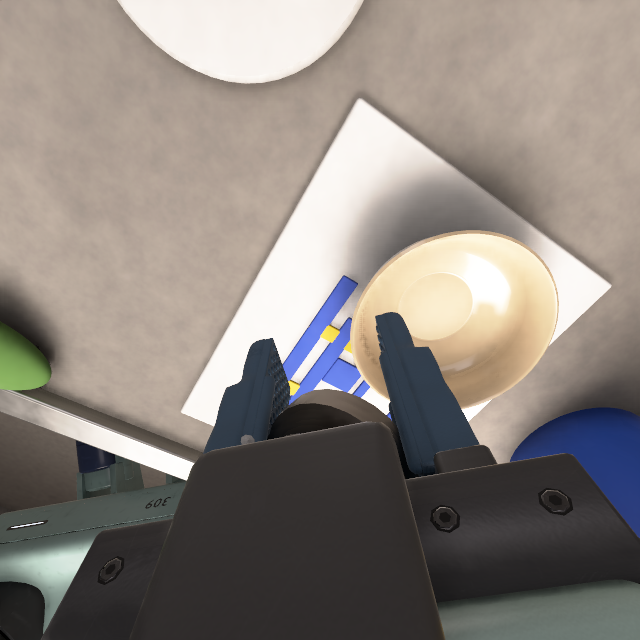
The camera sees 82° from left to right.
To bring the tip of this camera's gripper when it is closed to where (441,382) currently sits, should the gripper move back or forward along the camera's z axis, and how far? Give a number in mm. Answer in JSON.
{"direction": "back", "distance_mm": 53}

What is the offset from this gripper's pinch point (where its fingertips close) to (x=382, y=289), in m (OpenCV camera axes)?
(0.045, -0.038, 0.129)

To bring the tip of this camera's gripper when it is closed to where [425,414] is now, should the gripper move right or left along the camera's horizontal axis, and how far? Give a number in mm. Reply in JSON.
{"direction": "right", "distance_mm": 23}

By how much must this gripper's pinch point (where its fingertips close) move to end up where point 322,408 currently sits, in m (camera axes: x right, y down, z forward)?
(-0.004, 0.009, -0.061)

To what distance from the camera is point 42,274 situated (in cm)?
30.1

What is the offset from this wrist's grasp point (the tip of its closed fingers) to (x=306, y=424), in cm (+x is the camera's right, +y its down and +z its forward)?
(-0.8, 1.4, -5.9)

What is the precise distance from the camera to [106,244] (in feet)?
0.952

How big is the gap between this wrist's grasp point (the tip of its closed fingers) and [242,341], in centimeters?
18.5

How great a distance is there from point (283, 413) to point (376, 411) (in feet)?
0.088

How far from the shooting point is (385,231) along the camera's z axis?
0.282 metres

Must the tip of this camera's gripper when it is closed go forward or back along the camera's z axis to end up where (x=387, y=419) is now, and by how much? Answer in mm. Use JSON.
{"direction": "back", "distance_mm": 61}

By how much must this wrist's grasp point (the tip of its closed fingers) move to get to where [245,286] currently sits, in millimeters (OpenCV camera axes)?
(-68, -43, 150)

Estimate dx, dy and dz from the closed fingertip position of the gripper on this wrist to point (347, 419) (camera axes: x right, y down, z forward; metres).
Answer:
(0.003, 0.011, -0.064)

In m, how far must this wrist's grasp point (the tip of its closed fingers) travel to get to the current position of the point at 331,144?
0.168

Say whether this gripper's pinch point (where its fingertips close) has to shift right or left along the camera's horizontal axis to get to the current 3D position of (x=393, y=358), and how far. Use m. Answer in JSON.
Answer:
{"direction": "right", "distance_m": 0.020}

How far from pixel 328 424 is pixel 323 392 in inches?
0.41

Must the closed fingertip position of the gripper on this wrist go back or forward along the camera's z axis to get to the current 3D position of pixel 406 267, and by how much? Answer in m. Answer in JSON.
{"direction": "forward", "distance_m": 0.123}

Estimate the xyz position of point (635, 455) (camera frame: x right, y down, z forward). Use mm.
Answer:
(273, 117, 315)

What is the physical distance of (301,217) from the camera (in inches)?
10.87
